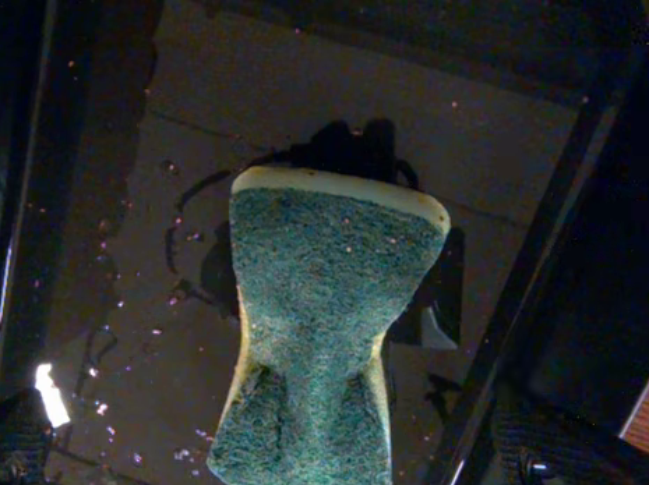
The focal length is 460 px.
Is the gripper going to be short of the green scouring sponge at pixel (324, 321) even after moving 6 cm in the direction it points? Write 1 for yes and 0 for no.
0
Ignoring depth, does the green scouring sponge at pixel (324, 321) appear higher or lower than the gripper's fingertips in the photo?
higher
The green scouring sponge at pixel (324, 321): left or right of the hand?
right
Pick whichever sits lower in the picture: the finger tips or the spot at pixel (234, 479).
the spot at pixel (234, 479)
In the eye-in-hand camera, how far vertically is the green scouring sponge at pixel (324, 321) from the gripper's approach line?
up by 0.3 cm
